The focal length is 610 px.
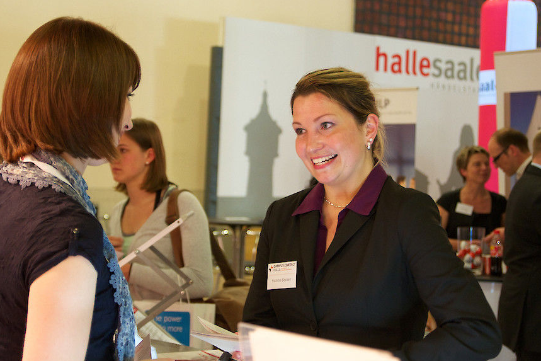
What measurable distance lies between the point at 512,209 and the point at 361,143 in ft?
6.89

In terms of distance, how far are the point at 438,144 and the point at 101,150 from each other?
6760 millimetres

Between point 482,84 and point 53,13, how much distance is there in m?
4.43

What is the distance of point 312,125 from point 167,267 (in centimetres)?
135

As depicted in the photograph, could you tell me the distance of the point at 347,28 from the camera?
24.7ft

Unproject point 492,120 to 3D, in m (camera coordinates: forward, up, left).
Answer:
(6.38, 0.62, -2.31)

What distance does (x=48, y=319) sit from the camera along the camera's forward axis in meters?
0.92

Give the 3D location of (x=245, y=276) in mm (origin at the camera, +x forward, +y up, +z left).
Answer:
(6114, -969, 254)

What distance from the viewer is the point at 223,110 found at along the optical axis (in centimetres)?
631

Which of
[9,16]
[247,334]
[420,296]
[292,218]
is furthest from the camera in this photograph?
[9,16]

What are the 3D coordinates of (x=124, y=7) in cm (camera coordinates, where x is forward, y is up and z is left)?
(637, 182, 154)

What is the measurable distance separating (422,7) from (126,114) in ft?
23.7

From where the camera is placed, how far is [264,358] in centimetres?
82

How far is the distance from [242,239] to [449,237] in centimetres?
198

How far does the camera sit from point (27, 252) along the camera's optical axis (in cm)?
98

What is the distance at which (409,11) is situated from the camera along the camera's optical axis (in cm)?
770

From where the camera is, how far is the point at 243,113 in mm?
6380

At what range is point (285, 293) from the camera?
1.62m

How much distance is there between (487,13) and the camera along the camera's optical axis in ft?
20.7

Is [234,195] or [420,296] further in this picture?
[234,195]

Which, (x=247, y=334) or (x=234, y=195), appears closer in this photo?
(x=247, y=334)

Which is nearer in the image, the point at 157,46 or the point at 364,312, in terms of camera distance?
the point at 364,312

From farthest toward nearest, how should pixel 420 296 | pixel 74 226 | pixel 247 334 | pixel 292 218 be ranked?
pixel 292 218 → pixel 420 296 → pixel 74 226 → pixel 247 334
